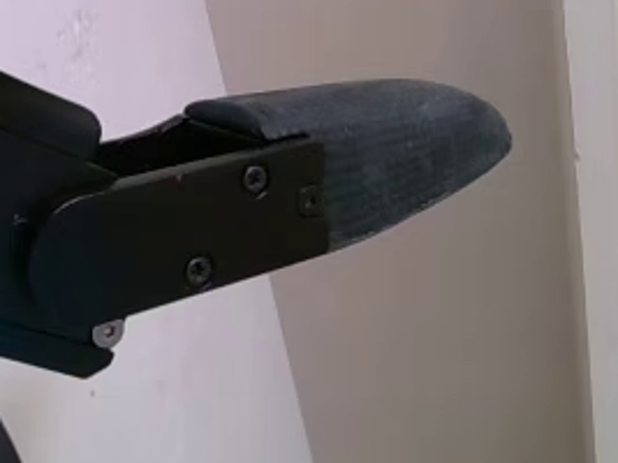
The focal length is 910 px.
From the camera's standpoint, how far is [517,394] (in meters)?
0.801

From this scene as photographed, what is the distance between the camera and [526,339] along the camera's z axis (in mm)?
772

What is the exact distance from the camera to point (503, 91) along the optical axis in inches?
26.42

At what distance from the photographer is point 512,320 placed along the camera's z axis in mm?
765

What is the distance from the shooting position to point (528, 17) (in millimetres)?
643

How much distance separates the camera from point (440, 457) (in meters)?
0.843
